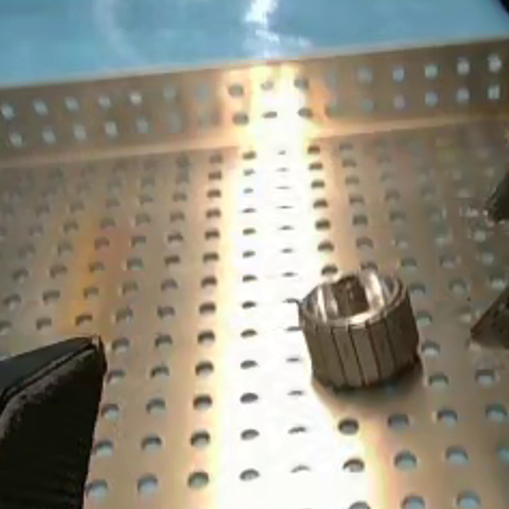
What's the range from the camera to the item near x=361, y=329?
about 24.5 cm
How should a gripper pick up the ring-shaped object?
Grip gently by its outer sides
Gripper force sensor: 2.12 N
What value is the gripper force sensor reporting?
The gripper force sensor reports 2.12 N.
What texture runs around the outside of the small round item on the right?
Its outer side has vertical grooves or ridges.
Is the breadth of the item near x=361, y=329 smaller than 2 cm? Reply YES or NO.
NO
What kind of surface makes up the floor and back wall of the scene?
It is a shiny metal sheet perforated with rows of small holes.
